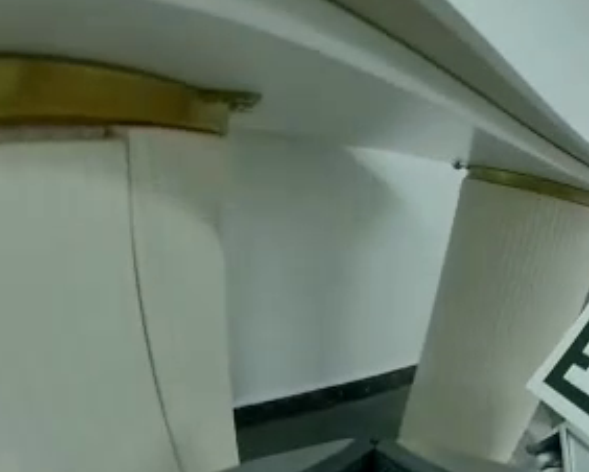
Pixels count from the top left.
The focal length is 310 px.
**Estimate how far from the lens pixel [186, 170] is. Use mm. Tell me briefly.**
Looking through the camera, pixel [186, 170] is about 177 mm away.

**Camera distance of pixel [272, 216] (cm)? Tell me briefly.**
The camera is separated from pixel [272, 216] by 66.2 cm.

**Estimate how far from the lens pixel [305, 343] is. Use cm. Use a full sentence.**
The estimated depth of pixel [305, 343] from the camera is 76.4 cm.

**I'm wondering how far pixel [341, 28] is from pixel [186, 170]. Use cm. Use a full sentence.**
Taking depth into account, pixel [186, 170] and pixel [341, 28] are 11.7 cm apart.

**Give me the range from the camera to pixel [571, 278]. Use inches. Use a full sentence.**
The estimated depth of pixel [571, 278] from the camera is 14.0 in.

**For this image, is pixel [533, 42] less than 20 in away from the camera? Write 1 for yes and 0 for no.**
0

